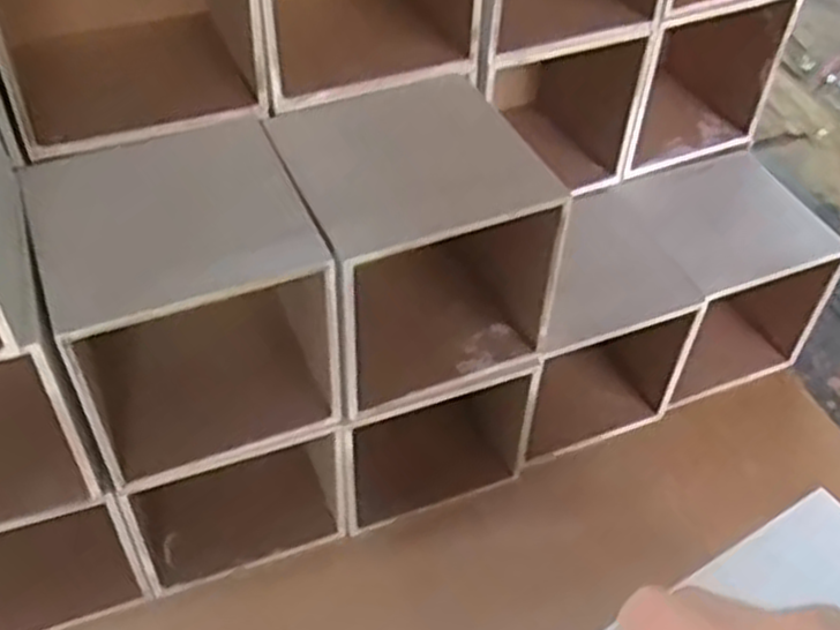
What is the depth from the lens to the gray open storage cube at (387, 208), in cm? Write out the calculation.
Opposite edges: (355, 97), (438, 386)
Physical span across the line of sight ≈ 15.2 cm
Span in the image = √((438 - 355)² + (386 - 97)²) = 301 px
Focal length ≈ 890 px
Distance = focal length · physical span / span in the image = 890 · 15.2 / 301 = 44.9 cm
